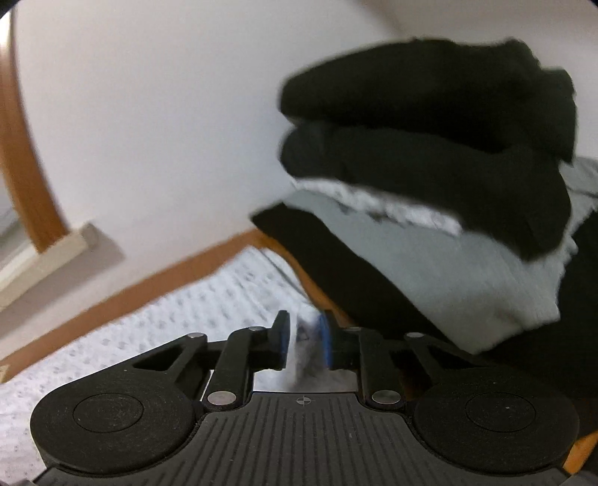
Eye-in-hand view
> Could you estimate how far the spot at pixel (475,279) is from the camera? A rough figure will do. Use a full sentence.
The spot at pixel (475,279) lies at roughly 14 cm from the camera.
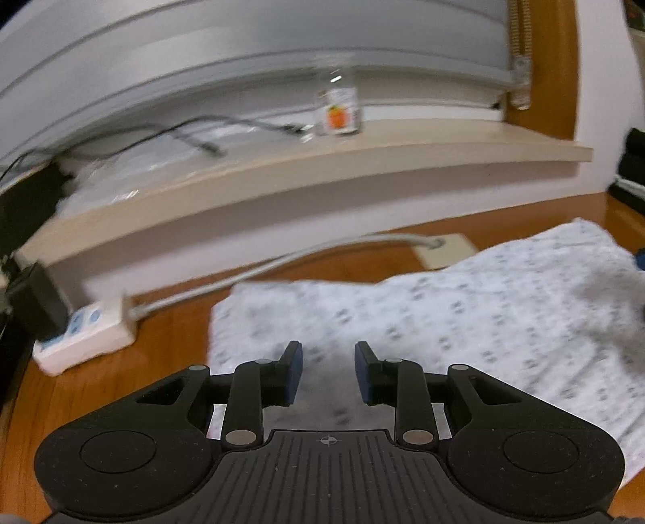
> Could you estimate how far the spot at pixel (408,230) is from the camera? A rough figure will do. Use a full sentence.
The spot at pixel (408,230) lies at roughly 36 cm from the camera.
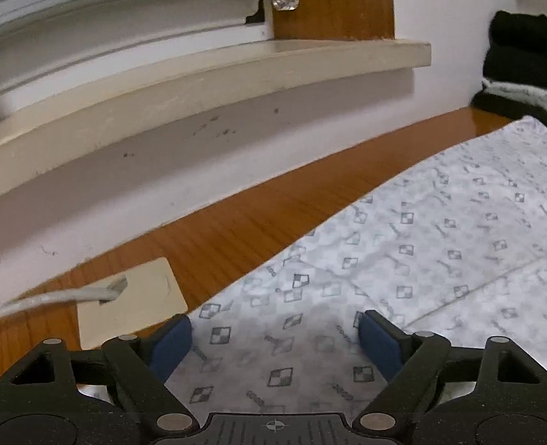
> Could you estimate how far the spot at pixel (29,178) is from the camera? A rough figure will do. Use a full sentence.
The spot at pixel (29,178) lies at roughly 16 cm from the camera.
